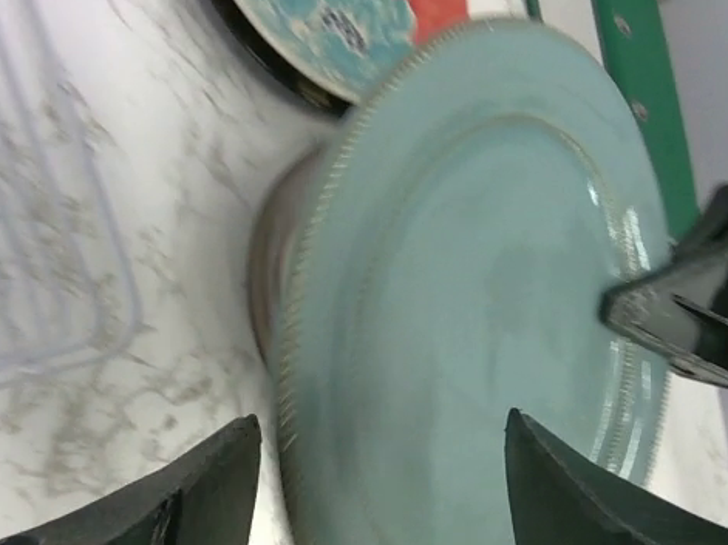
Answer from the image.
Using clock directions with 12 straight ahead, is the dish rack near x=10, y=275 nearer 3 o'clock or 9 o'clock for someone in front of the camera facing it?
3 o'clock
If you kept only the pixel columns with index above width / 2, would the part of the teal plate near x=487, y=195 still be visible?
yes
